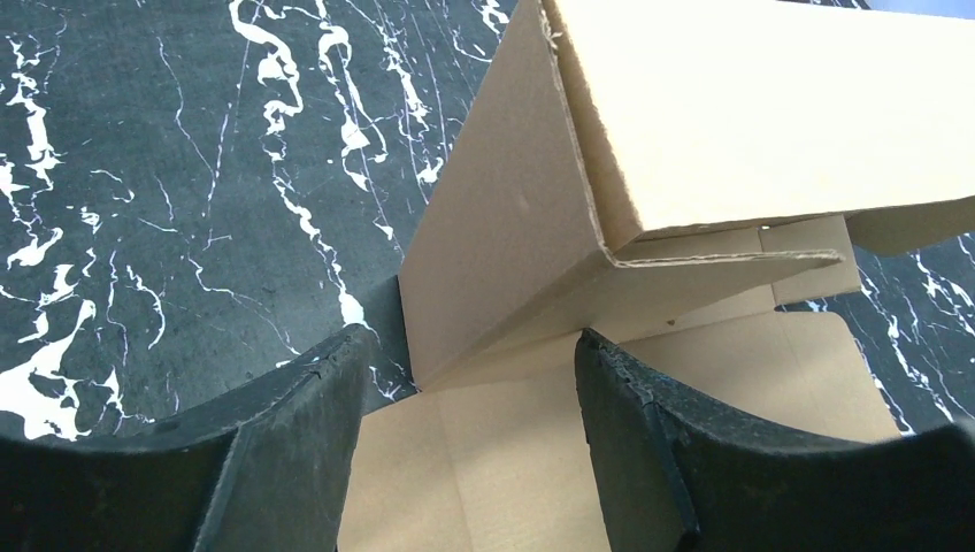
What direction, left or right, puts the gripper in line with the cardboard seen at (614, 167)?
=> right
